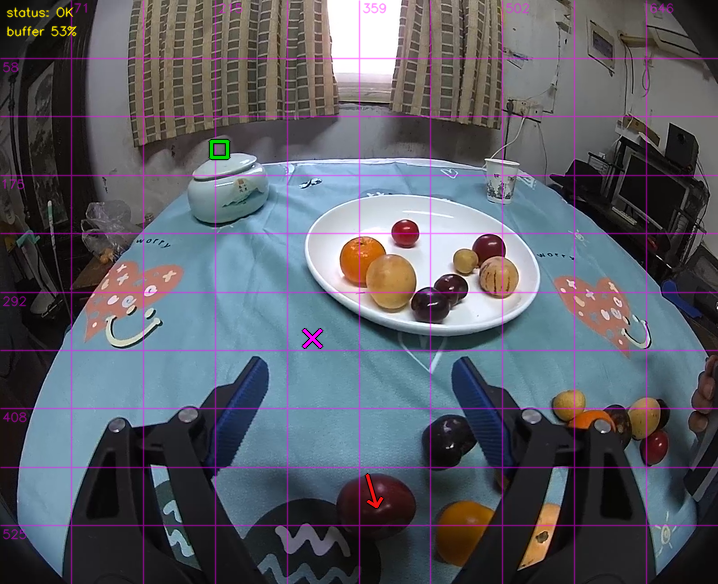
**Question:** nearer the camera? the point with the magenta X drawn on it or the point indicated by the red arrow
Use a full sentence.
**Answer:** When the point with the magenta X drawn on it and the point indicated by the red arrow are compared by distance to the camera, the closer is the point indicated by the red arrow.

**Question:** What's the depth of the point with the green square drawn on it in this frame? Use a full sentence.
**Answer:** Along the camera's viewing axis, the point with the green square drawn on it is 937 millimeters out.

